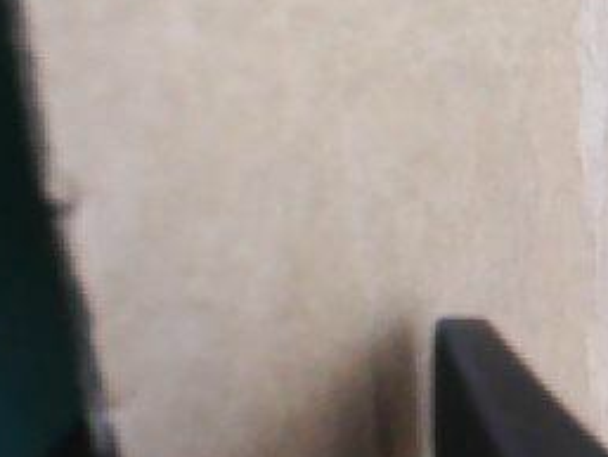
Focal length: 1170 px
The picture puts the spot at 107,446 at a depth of 9.0 cm.
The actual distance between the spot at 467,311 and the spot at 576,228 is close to 4.4 cm.
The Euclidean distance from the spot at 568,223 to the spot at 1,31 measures 8.7 cm.
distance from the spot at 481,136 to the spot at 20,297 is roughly 6.6 cm
